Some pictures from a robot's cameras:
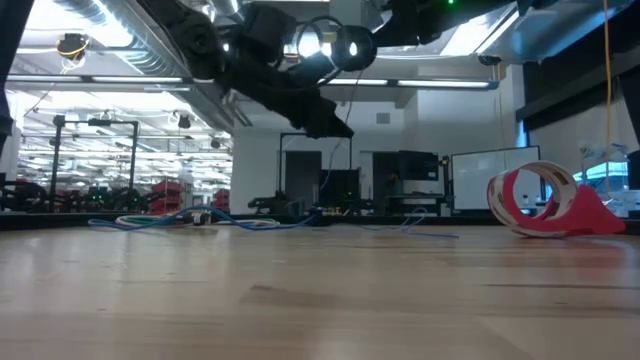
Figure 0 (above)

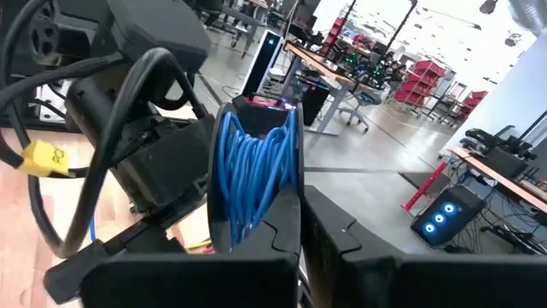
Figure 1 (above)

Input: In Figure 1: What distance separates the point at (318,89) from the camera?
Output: 3.32 m
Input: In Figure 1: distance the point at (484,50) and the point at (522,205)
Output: 3.59 m
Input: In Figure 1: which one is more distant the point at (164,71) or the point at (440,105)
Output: the point at (440,105)
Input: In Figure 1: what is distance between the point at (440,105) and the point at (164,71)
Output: 6.37 m
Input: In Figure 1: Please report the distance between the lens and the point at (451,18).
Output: 4.86 m
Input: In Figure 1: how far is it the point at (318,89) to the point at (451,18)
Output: 3.46 m
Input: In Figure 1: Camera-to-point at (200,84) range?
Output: 3.16 m
